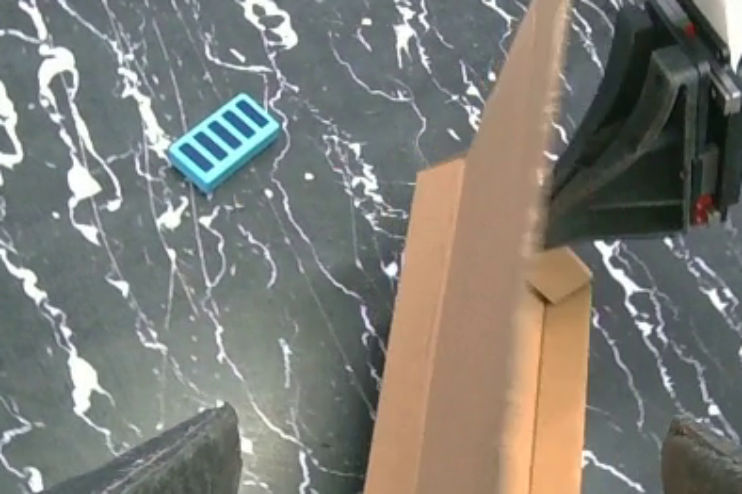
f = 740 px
**Estimate the straight-line distance from the gripper tips to the small blue striped block. [m] No need to be exact. Tell me briefly.**
Estimated at 0.32 m.

